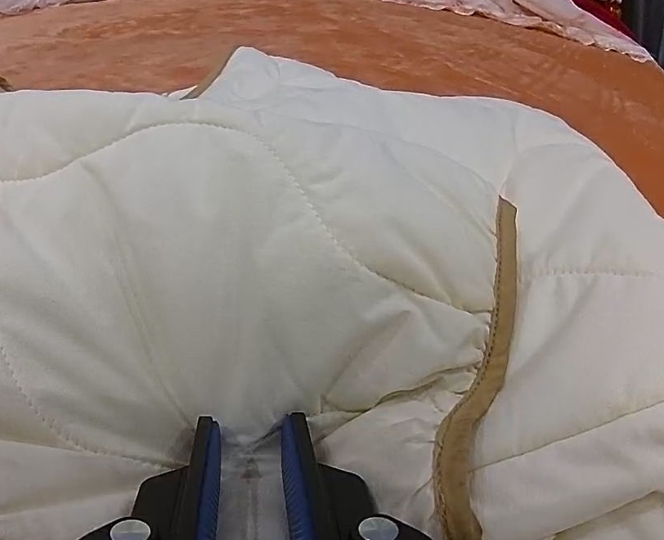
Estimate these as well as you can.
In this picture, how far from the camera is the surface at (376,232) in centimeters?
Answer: Around 12.5 centimetres
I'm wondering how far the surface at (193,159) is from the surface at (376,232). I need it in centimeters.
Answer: Around 5.2 centimetres
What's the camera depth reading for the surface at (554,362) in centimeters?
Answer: Around 11.8 centimetres
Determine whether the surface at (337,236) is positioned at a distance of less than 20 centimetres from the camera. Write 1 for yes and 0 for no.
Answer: 1
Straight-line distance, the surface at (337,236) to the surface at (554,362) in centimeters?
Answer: Around 6.3 centimetres
